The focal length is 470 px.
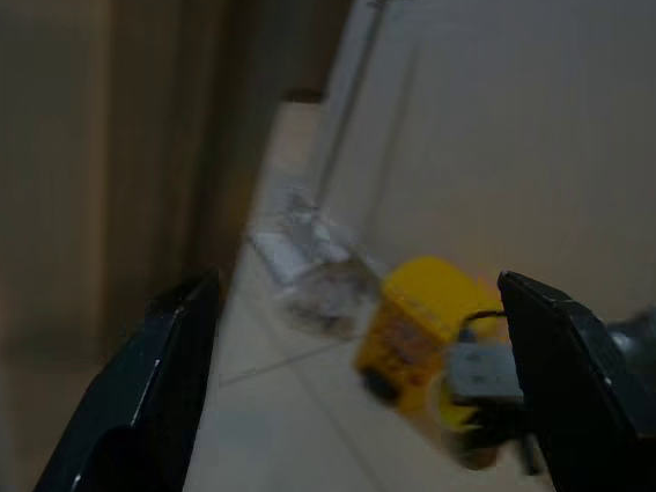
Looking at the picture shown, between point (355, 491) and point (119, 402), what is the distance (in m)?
0.939

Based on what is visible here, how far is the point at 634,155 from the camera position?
2.754 feet

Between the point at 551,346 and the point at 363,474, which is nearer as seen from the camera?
the point at 551,346

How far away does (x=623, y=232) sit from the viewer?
2.831 feet

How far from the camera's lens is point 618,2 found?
2.716 ft

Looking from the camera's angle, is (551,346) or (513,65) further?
(513,65)

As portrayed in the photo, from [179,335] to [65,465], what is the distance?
0.98 inches

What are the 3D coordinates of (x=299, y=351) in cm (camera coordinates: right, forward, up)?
(-6.7, 108.4, -24.6)

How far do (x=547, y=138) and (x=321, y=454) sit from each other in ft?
2.528

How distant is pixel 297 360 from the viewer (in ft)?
3.486

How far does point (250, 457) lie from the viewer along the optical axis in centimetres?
87.8

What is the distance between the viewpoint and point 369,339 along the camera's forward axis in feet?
3.391

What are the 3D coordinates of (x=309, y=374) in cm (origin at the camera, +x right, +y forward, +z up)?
(-4.2, 104.5, -29.0)

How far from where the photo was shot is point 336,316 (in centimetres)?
115.1

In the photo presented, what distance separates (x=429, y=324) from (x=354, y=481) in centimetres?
33.9

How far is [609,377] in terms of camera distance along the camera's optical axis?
0.071 metres

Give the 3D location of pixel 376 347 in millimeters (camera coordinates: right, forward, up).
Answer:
(108, 1025, -225)

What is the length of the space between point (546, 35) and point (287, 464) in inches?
37.90

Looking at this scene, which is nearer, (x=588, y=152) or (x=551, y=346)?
(x=551, y=346)

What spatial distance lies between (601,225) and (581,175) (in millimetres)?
103

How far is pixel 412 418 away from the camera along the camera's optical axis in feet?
3.314
